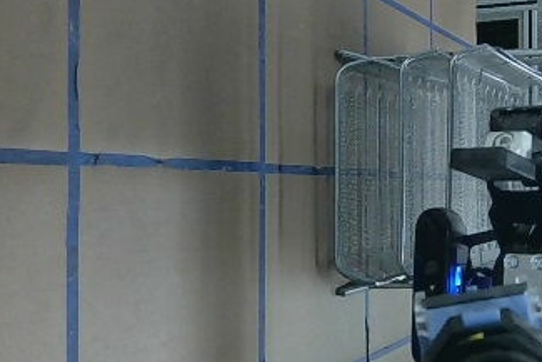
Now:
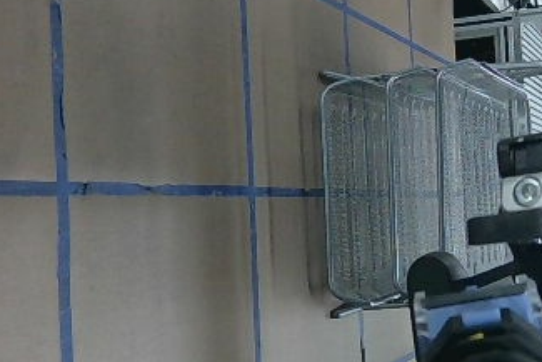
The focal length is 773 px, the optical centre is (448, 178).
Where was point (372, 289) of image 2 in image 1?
[379, 269]
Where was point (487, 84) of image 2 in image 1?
[504, 69]
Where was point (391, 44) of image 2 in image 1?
[410, 25]
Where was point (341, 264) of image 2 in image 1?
[348, 242]
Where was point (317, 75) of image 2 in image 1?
[334, 55]
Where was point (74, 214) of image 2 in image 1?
[84, 184]
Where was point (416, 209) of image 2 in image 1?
[426, 192]
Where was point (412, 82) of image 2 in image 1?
[427, 65]
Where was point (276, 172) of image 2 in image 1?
[287, 149]
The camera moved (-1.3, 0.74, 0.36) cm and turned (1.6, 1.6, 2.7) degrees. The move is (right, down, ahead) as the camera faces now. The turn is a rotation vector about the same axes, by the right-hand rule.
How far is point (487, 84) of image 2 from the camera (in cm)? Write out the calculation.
In image 1: (504, 69)
Lens distortion: small
With the camera's turn undone = (504, 69) rotated by (-1.6, -1.6, -2.7) degrees = (478, 89)
Parallax in x = 478 - 487 = -9 px, too small to triangulate
Depth by eye ~ 97.5 cm
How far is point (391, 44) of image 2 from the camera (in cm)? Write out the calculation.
In image 1: (410, 25)
Lens distortion: small
With the camera's turn undone = (410, 25) rotated by (-1.6, -1.6, -2.7) degrees = (382, 49)
Parallax in x = 382 - 391 = -9 px, too small to triangulate
Depth by eye ~ 114.4 cm
